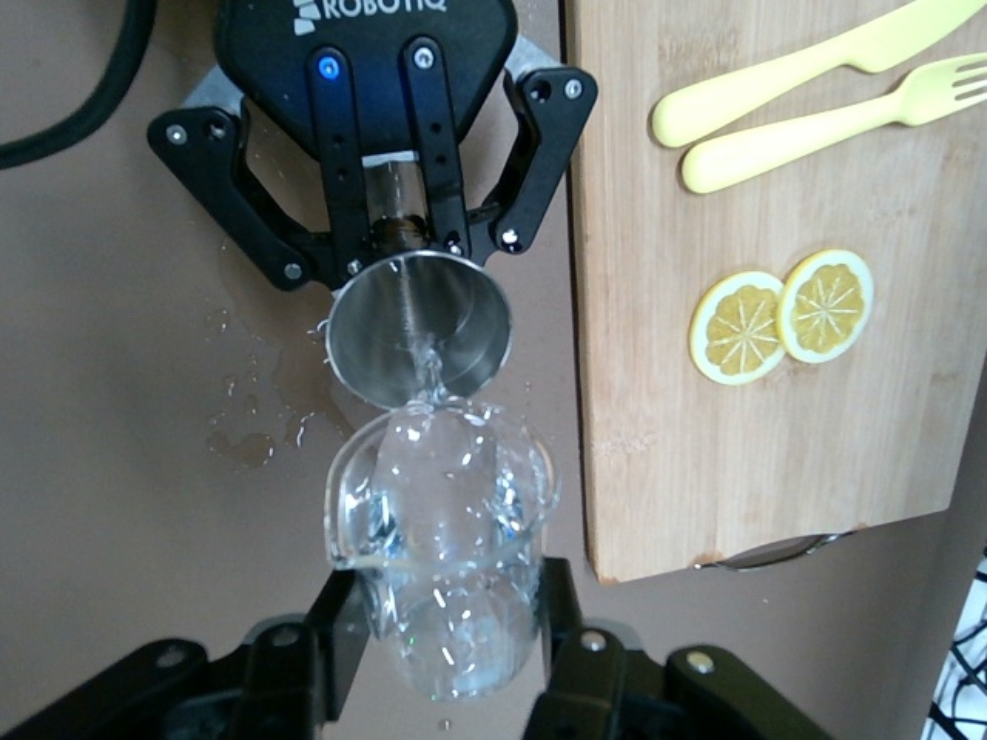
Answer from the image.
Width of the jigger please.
Something like 1.8 inches.
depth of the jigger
The camera is 6.1 inches from the jigger.
